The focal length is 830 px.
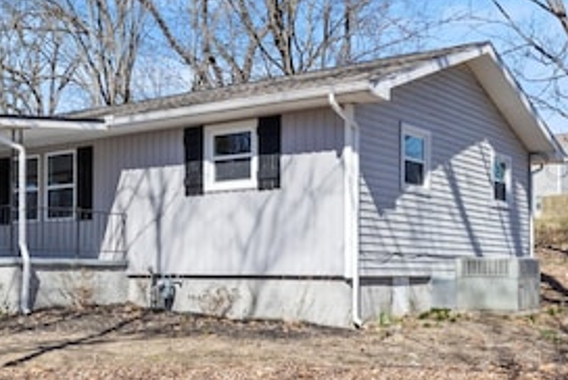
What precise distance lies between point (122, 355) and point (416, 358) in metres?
2.86

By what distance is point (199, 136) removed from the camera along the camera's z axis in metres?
11.7

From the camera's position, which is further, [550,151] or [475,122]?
[550,151]

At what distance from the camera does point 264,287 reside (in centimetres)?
1100

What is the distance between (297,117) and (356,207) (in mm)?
1445

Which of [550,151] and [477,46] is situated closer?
[477,46]

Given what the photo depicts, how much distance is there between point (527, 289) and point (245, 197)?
13.2ft

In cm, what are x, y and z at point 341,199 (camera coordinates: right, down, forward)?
(70, 13, 1052)

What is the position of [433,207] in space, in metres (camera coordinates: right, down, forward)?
(2.18, 0.29, 12.70)

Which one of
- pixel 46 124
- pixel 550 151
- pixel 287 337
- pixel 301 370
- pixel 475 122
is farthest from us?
pixel 550 151

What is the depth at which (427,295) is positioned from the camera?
40.0 feet

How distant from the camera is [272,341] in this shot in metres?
9.00

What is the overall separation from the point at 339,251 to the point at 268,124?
1982 mm

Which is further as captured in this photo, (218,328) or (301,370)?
(218,328)

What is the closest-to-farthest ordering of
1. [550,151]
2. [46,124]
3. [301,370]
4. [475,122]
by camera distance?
[301,370] → [46,124] → [475,122] → [550,151]

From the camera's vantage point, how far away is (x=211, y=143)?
38.1ft

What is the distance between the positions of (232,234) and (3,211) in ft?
16.3

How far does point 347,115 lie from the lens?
408 inches

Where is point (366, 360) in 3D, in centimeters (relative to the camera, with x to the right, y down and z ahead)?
(77, 160, 781)

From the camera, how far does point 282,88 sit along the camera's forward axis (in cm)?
1134

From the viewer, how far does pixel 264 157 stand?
36.6ft

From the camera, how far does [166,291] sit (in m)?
11.8

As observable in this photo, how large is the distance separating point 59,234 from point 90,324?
127 inches
